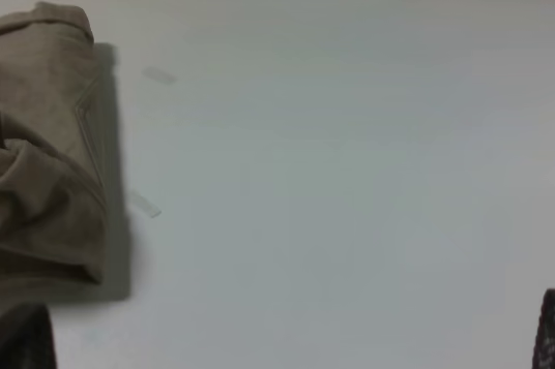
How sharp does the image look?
Slightly soft and blurry

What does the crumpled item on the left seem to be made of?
Woven fabric

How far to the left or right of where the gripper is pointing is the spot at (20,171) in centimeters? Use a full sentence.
The horizontal offset in the image from the tool tip to the spot at (20,171) is 14.2 centimetres to the left.

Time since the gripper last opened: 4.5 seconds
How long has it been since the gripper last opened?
It has been 4.5 seconds since the gripper last opened.

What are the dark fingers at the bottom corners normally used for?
They are normally used to grip and pick up objects.

